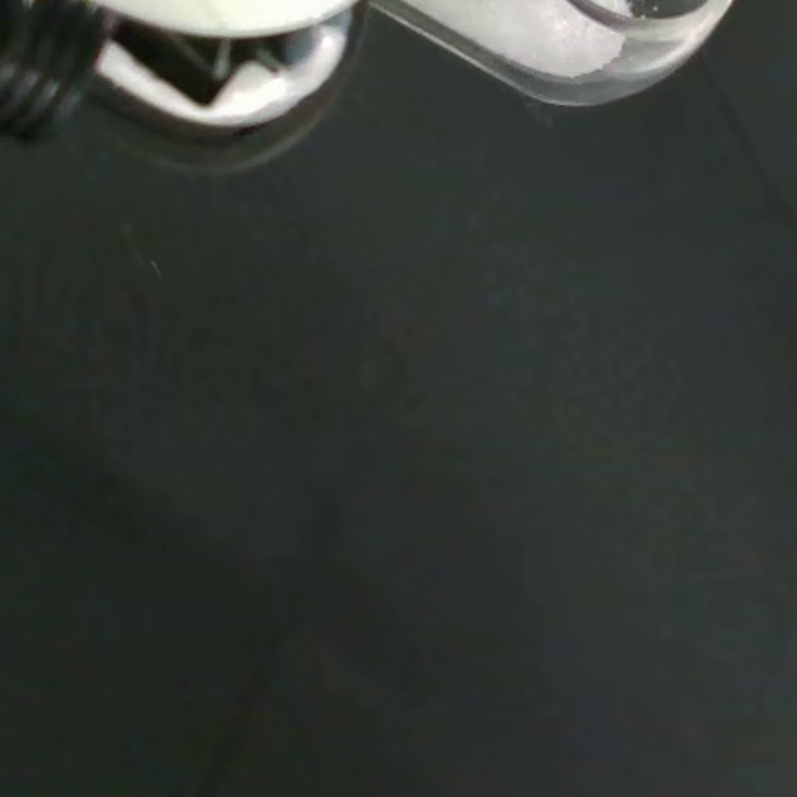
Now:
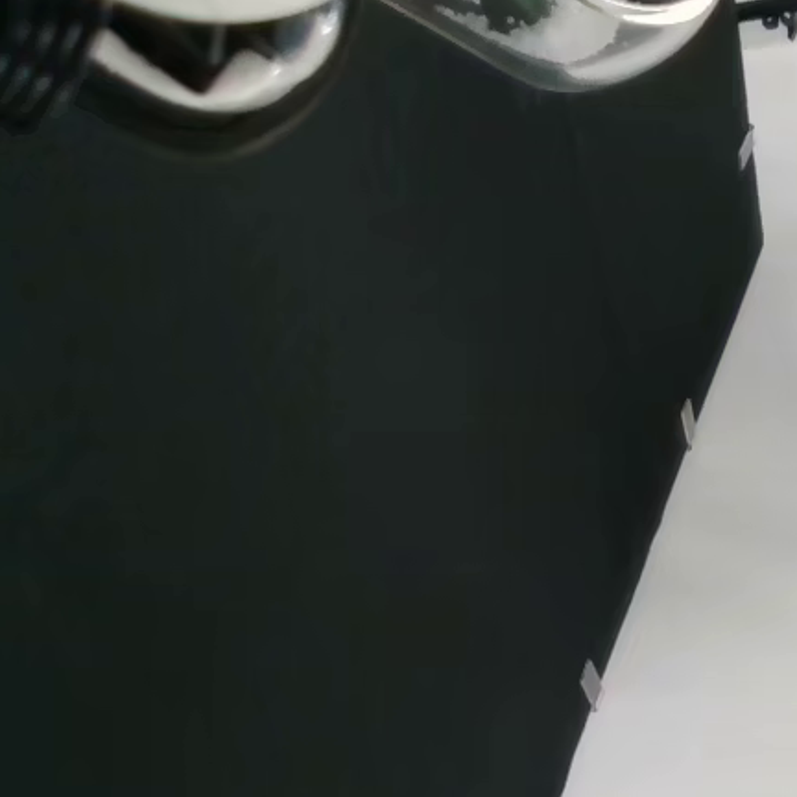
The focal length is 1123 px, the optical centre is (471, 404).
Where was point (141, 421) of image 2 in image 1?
[379, 481]
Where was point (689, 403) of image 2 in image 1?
out of view
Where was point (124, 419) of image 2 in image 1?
[363, 483]
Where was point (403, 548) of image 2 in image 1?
[668, 553]
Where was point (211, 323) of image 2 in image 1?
[419, 373]
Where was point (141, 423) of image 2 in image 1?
[379, 483]
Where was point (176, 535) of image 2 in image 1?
[441, 584]
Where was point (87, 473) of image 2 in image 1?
[343, 540]
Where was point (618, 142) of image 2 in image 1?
[776, 94]
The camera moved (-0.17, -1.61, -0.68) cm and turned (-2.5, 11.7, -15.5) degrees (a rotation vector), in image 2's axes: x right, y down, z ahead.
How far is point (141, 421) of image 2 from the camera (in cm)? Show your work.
Match in image 1: (379, 481)
Lens distortion: small
With the camera's turn undone = (379, 481) rotated by (2.5, -11.7, 15.5) degrees = (132, 374)
Parallax in y = 374 - 421 = -47 px
Pixels from centre = 374 - 404 = -30 px
Depth = (focal length · move down - pixels from centre · move ahead) / parallax = (1123 · (-1.61) - (-30) · (-0.68)) / (-47) = (-1808.03 - 20.4) / (-47) = -1828.43 / (-47) = 38.9 cm
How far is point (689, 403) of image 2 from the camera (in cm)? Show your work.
Match in image 1: out of view, so can't triangulate
Depth ≈ 94.3 cm
